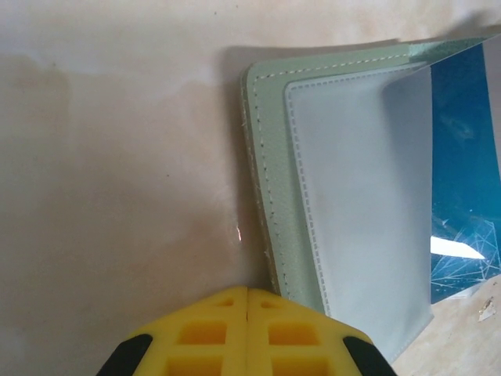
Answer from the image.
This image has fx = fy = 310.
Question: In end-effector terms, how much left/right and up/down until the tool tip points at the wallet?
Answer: 2.6 centimetres to the right, then 3.9 centimetres up

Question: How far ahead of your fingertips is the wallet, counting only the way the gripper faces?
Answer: 1.0 centimetres

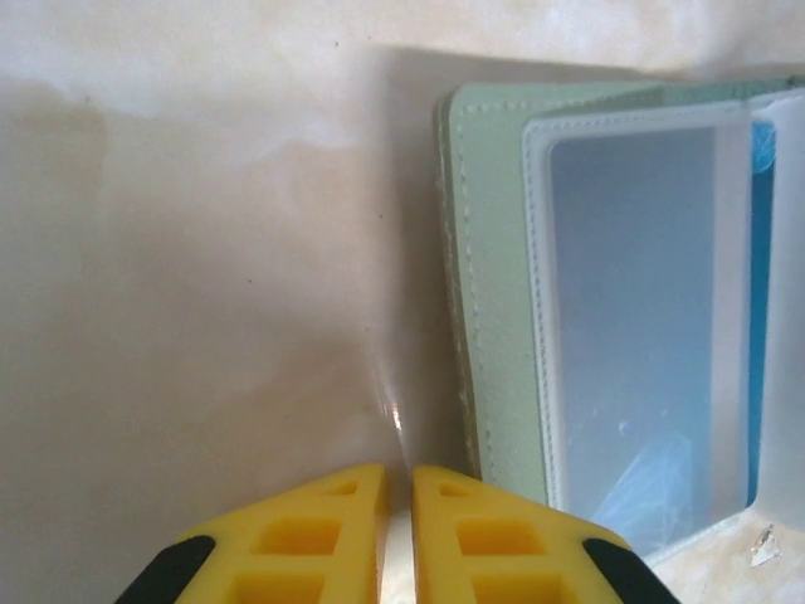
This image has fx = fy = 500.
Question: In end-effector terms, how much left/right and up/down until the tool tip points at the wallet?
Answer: 3.8 centimetres to the right, then 4.8 centimetres up

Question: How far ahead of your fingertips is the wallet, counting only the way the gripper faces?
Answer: 1.7 centimetres

